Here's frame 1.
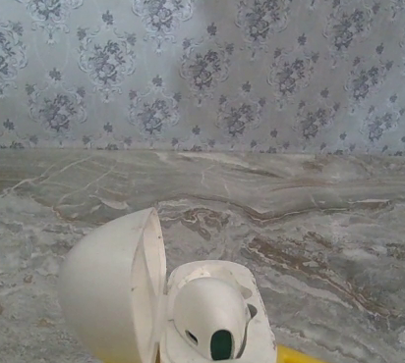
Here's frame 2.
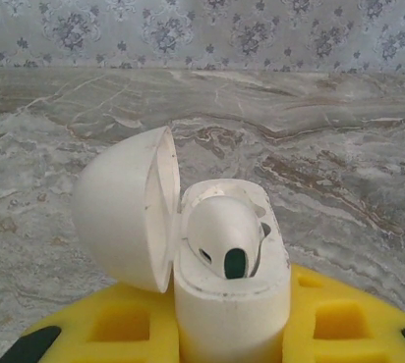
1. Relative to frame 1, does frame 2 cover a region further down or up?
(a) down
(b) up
a
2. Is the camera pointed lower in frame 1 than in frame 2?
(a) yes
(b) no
b
